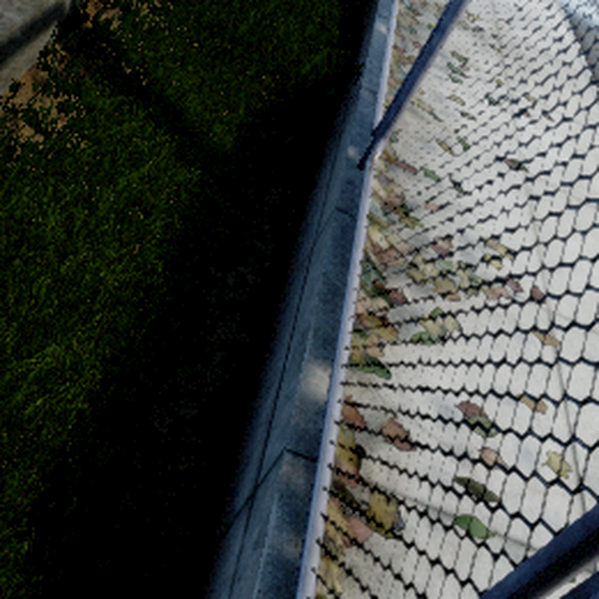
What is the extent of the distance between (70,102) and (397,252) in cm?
234

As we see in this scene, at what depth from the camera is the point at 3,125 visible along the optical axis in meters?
4.39

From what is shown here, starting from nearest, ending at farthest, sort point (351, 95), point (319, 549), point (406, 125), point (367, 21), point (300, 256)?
point (319, 549) < point (300, 256) < point (406, 125) < point (351, 95) < point (367, 21)

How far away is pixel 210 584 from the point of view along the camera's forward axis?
3.21m

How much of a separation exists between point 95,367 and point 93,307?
418mm

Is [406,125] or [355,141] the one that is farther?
[406,125]

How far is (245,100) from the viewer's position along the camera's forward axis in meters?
6.00

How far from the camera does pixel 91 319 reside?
4.04m

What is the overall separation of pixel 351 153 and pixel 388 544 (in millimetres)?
2884

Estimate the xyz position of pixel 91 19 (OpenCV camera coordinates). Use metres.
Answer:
(-1.51, -2.05, 5.48)

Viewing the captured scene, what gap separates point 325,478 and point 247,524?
0.52 m

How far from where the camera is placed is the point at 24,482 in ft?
10.4

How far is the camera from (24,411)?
10.9 feet

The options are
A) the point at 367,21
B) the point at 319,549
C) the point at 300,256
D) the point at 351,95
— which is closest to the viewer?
the point at 319,549

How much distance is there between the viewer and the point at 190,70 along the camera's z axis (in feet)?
18.7

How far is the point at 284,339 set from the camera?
412 cm

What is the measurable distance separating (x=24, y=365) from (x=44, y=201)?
1117 millimetres

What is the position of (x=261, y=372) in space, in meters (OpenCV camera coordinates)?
(-0.21, 0.43, 4.42)

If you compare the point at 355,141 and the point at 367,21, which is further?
the point at 367,21

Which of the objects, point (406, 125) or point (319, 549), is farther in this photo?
point (406, 125)

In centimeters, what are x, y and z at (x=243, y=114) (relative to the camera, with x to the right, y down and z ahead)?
(-43, -145, 580)

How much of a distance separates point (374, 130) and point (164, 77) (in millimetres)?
1745

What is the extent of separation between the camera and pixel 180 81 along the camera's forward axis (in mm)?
5445
